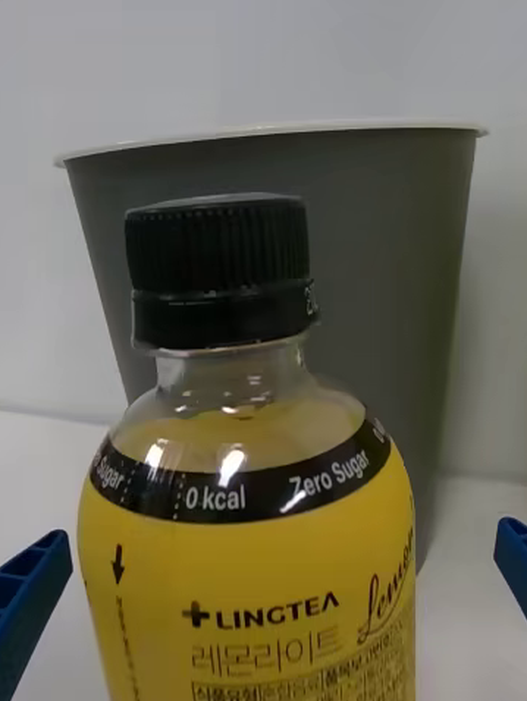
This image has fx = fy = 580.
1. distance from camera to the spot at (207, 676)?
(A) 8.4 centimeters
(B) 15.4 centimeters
(A)
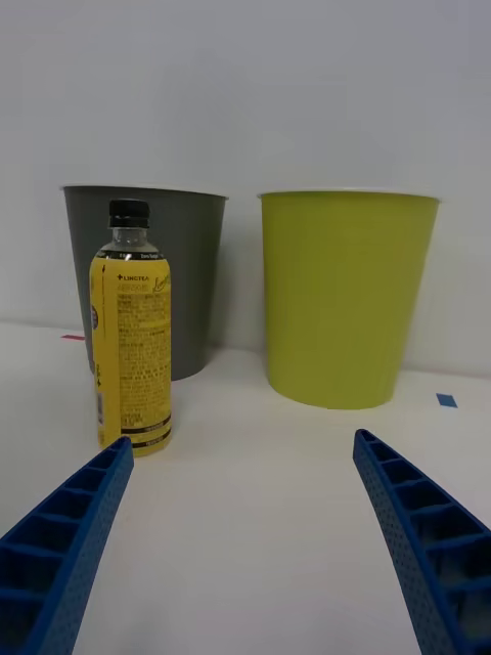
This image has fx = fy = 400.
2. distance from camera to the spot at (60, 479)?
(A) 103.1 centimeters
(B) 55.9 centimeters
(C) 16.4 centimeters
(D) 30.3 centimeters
(D)
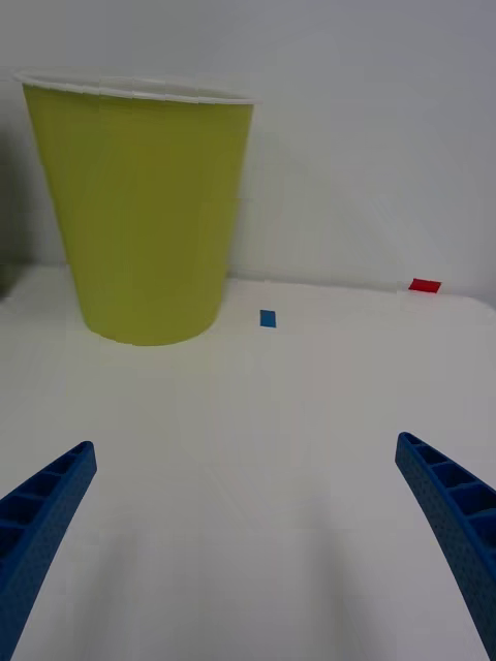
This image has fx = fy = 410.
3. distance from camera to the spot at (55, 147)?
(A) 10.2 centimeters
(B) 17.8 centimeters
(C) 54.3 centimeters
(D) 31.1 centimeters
(D)
